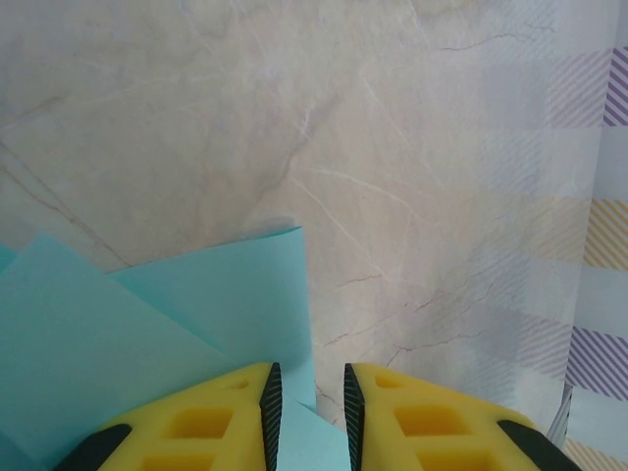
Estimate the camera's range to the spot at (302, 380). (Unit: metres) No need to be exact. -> Around 0.11 m.
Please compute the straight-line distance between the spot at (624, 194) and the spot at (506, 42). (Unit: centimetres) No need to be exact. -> About 40 cm.
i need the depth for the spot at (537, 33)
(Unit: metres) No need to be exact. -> I'd estimate 0.21 m.
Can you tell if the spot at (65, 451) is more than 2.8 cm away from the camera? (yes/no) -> Yes
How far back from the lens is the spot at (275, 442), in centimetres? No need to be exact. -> Its depth is about 10 cm.
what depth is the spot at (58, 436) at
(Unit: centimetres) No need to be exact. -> The spot at (58, 436) sits about 6 cm away.
